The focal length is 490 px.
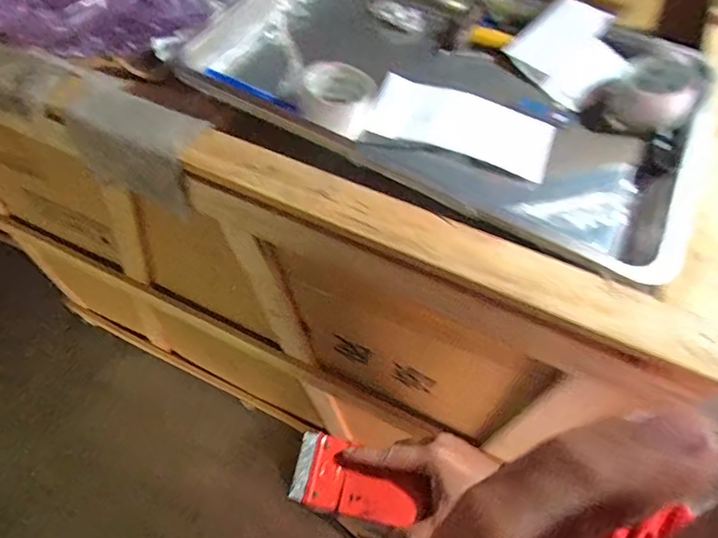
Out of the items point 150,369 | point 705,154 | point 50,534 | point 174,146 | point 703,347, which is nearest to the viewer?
point 703,347

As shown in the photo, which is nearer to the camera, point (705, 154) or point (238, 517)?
point (705, 154)

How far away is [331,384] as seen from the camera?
3.004 ft

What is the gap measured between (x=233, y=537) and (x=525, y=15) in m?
1.31

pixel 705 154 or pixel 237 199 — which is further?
pixel 705 154

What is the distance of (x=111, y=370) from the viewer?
1.52 meters

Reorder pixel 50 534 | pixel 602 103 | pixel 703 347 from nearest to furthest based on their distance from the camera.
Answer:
pixel 703 347 < pixel 602 103 < pixel 50 534

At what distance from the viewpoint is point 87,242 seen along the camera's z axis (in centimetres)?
97.3

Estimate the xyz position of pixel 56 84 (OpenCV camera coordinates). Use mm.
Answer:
(-382, -232, 586)

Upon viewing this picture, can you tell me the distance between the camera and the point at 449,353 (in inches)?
27.24

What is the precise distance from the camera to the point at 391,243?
502 millimetres

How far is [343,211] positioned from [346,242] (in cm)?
3.3

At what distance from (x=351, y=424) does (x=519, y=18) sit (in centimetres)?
85.8

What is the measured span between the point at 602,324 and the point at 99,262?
948 millimetres

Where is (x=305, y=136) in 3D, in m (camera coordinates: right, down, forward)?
(-0.061, -0.147, 0.547)

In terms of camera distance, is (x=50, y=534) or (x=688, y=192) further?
(x=50, y=534)

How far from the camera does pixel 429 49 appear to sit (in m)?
0.69

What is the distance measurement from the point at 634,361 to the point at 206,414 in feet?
3.91

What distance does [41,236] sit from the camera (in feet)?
3.33

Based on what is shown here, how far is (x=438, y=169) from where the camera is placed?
611 millimetres

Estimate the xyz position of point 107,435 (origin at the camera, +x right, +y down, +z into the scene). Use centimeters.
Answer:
(-74.5, 49.2, 137.7)

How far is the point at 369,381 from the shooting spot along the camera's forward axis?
877 mm

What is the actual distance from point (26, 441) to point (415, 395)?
129.1 centimetres
